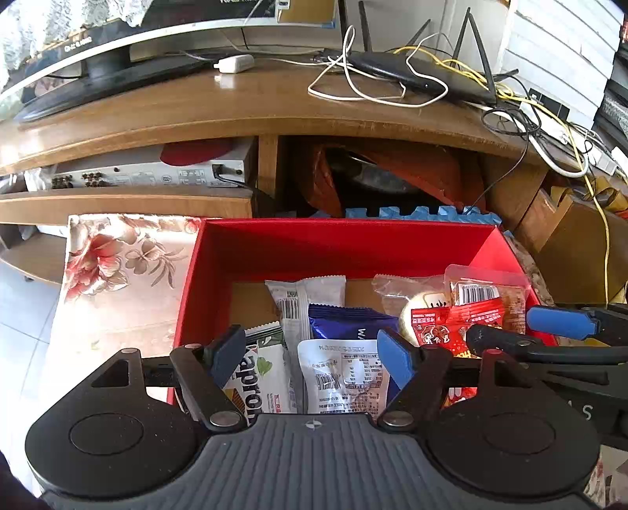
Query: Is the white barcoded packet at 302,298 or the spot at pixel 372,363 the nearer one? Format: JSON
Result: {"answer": "spot at pixel 372,363"}
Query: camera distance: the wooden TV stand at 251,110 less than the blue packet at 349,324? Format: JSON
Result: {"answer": false}
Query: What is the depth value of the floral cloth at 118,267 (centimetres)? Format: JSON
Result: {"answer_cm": 27.0}
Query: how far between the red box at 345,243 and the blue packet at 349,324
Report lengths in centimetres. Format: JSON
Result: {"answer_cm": 7.5}
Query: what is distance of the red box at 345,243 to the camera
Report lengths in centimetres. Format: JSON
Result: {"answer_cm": 25.6}
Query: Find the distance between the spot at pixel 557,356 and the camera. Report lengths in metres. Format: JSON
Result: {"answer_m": 0.083}
